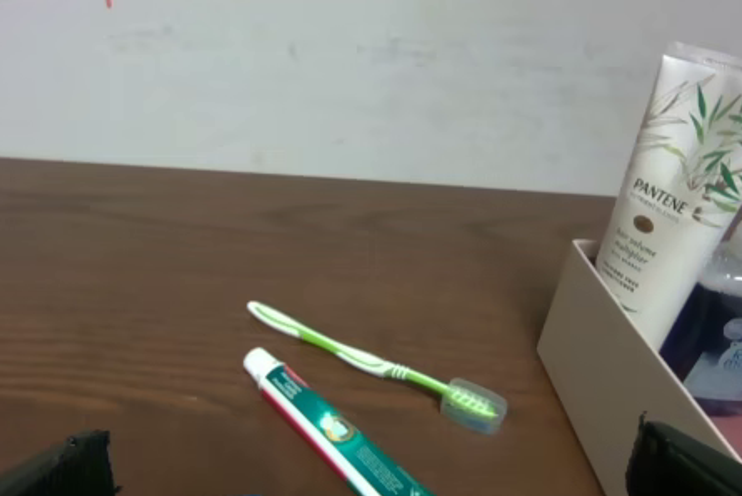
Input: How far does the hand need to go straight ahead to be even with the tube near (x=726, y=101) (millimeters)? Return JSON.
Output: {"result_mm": 184}
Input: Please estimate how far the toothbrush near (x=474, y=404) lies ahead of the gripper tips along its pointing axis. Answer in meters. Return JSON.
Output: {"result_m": 0.177}
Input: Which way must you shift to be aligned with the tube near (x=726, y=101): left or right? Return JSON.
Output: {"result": "right"}
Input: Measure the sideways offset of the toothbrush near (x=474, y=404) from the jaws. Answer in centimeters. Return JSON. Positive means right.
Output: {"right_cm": 6.8}
